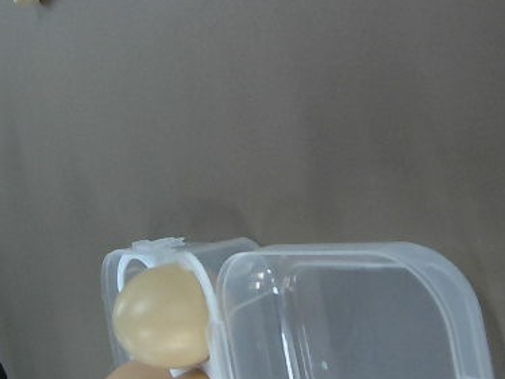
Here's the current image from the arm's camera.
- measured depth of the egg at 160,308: 24.5 cm
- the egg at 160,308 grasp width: 3.9 cm
